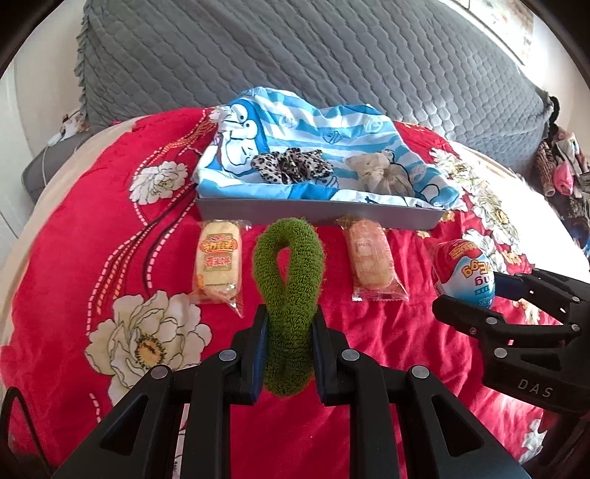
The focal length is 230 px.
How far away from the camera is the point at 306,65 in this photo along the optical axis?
45.7cm

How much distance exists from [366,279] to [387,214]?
3.73 inches

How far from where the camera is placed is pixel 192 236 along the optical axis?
0.23 metres

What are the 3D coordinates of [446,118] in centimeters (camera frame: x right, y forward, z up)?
(54.8, 56.2, 47.4)

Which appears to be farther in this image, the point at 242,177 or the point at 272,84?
the point at 272,84

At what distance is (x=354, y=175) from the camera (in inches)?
12.12

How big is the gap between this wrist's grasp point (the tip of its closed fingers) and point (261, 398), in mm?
81

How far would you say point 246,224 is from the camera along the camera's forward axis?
0.24 m

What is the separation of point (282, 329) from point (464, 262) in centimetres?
12.5

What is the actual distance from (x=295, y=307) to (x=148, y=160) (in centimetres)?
33.7

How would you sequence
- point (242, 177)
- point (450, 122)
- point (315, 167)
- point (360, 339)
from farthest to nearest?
point (450, 122), point (242, 177), point (315, 167), point (360, 339)

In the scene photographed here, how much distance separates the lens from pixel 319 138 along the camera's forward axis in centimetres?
36.7

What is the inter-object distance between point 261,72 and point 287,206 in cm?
49.7

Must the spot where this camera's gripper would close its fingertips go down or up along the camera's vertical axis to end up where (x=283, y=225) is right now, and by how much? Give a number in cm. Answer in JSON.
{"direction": "up", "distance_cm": 5.0}

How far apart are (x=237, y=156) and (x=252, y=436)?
13.53 inches

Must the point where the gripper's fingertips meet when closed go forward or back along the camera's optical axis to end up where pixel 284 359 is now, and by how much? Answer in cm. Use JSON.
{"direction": "back", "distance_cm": 3.1}

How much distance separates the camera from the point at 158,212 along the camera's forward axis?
23.8cm

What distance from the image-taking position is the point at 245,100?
1.025 feet

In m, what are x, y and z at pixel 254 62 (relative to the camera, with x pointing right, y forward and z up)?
(-0.096, 0.440, 0.500)

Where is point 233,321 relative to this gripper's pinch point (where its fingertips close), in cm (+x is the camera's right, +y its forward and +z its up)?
(-4.9, 5.3, -2.4)

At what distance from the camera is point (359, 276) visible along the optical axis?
19.7cm

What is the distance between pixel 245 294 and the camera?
7.87 inches

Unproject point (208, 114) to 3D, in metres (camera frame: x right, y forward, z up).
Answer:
(-0.188, 0.421, 0.312)

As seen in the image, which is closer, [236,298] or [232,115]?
[236,298]

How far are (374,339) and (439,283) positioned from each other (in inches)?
2.95

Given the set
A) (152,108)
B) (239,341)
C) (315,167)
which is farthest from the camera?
(152,108)

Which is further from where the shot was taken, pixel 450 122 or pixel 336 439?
pixel 450 122
